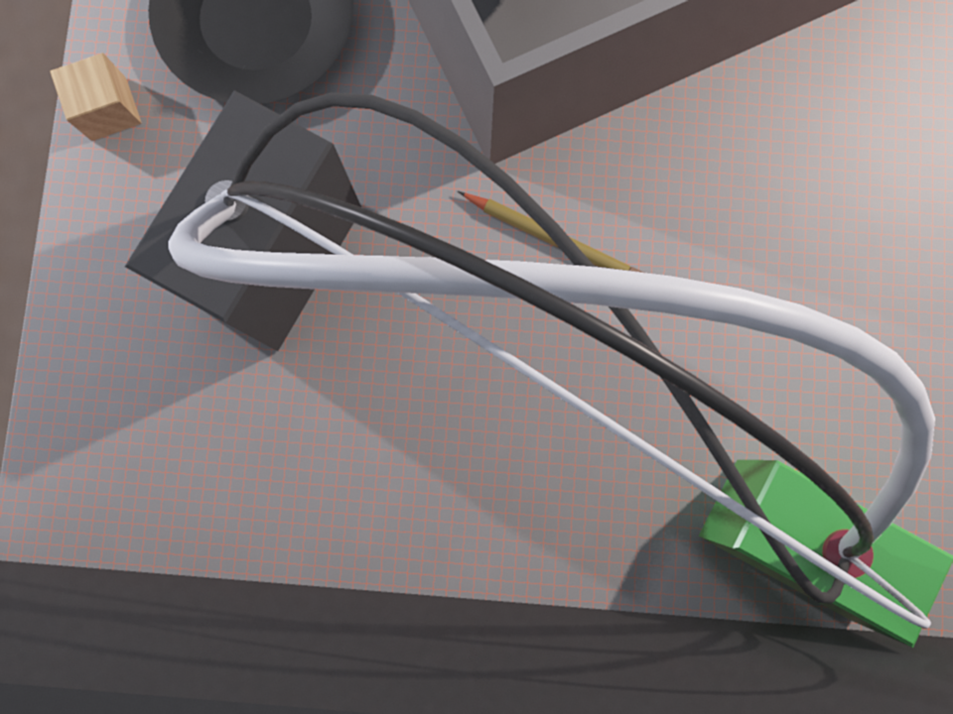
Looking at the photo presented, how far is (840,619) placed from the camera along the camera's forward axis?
20.29 inches

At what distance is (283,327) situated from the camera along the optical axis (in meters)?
0.518

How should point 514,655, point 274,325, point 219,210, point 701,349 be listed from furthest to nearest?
point 701,349, point 274,325, point 219,210, point 514,655

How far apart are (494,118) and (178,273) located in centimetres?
20.1

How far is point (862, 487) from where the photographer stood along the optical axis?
526 mm

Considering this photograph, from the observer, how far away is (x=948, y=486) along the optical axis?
52.6 centimetres

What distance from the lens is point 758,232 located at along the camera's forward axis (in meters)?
0.547

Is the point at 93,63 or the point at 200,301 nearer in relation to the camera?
the point at 200,301

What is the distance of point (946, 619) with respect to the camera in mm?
516

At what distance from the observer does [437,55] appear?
554 millimetres

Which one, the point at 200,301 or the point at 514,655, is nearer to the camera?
the point at 514,655

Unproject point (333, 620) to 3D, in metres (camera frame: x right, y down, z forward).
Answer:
(-0.075, 0.138, 0.419)

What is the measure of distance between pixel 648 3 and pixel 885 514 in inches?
11.66

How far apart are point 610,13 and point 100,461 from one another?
0.462 metres

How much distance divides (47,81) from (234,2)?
0.596m

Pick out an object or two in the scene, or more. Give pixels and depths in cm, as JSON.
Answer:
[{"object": "block", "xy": [95, 97], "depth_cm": 51.9}]

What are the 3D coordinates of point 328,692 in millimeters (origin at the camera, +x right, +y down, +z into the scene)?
(-55, 124, 296)

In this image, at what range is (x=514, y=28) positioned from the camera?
0.562 metres
